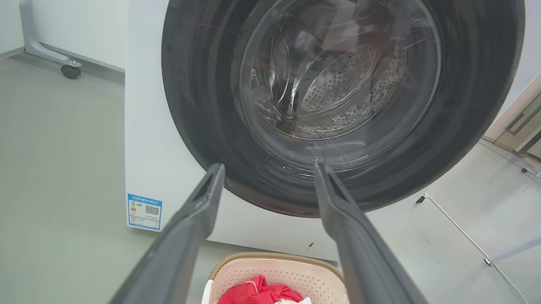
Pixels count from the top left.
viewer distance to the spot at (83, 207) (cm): 49.5
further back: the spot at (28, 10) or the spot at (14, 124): spot at (28, 10)
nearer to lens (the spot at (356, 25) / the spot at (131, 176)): spot at (356, 25)
